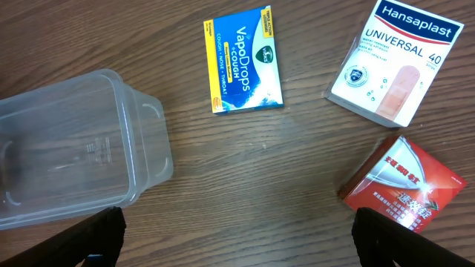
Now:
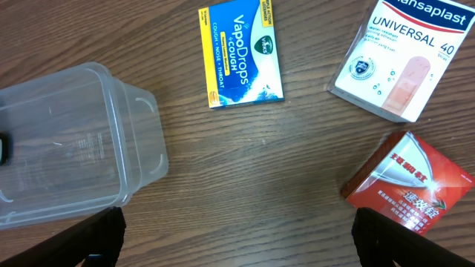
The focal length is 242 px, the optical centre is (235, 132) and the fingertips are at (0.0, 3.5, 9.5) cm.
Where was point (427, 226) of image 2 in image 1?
[421, 226]
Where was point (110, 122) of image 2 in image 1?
[121, 126]
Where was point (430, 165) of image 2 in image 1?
[422, 168]
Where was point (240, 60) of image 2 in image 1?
[242, 69]
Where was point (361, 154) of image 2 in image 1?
[357, 158]
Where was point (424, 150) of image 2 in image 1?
[416, 153]
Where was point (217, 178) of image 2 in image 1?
[219, 181]
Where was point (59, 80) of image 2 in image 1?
[71, 86]
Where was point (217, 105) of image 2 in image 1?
[220, 111]
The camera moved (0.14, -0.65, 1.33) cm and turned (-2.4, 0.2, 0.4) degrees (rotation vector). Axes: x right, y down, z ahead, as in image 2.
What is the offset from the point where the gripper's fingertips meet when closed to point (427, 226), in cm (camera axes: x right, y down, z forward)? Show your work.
Match in image 1: (421, 226)
Lens distortion: small
Corrected for the turn = (421, 226) rotated by (2.4, -0.2, -0.4) degrees = (417, 213)
Disparity in y = 213 - 226 = -13 px
Pixels from centre = 213 - 132 = 81 px
Depth = (focal length * move down - pixels from centre * move ahead) / disparity = (242 * (-0.65) - 81 * 1.33) / (-13) = (-157.3 - 107.73) / (-13) = -265.03 / (-13) = 20.4 cm
Right of the camera ≈ 16.5 cm
Down from the camera ≈ 8.1 cm
From the fingertips = (right, down, depth) - fingertips = (16.5, 8.1, 20.4) - (0.0, 3.5, 9.5) = (16.5, 4.6, 10.9) cm
Between the fingers? no
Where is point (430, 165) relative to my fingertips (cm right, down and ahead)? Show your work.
Match in image 1: (422, 168)
Lens distortion: small
Corrected for the turn = (422, 168) rotated by (2.4, -0.2, -0.4) degrees = (420, 156)
Disparity in x = 420 - 430 = -10 px
Pixels from centre = 420 - 235 = 185 px
Depth = (focal length * move right - pixels from centre * move ahead) / disparity = (242 * 0.14 - 185 * 1.33) / (-10) = (33.88 - 246.05) / (-10) = -212.17 / (-10) = 21.2 cm
Right of the camera ≈ 17.4 cm
Down from the camera ≈ 3.0 cm
From the fingertips = (right, down, depth) - fingertips = (17.4, 3.0, 21.2) - (0.0, 3.5, 9.5) = (17.4, -0.5, 11.7) cm
Between the fingers? no
